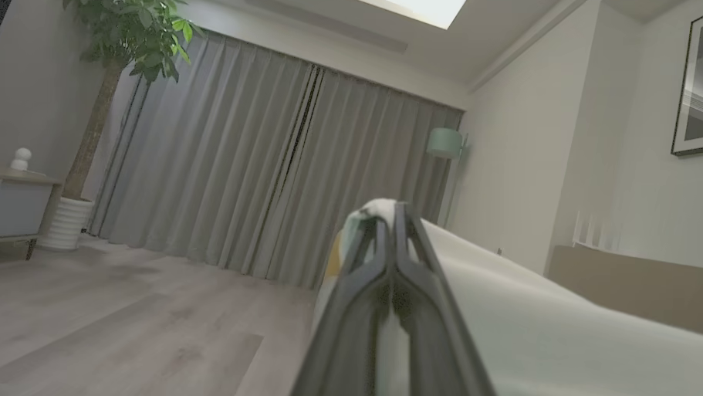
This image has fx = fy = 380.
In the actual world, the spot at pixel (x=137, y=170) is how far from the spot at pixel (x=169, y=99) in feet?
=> Roughly 2.1 ft
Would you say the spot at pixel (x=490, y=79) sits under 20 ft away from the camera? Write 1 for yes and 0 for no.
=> 1
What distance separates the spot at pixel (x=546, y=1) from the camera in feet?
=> Roughly 7.1 ft
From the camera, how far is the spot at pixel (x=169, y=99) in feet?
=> Roughly 10.9 ft
